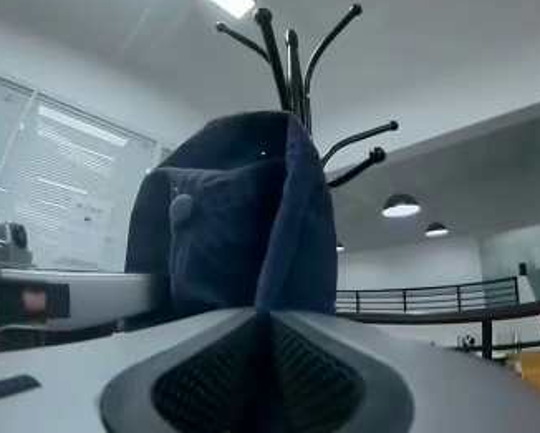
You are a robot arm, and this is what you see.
the point at (337, 95)/the point at (401, 274) farther from lens: point at (401, 274)
proximity winner the point at (353, 128) vs the point at (443, 93): point at (443, 93)
farther from viewpoint the point at (386, 50) vs the point at (274, 296): point at (386, 50)
sensor-to-point at (110, 77) distance (feet): 6
Euclidean distance the point at (443, 93) to the point at (401, 274) (feet): 19
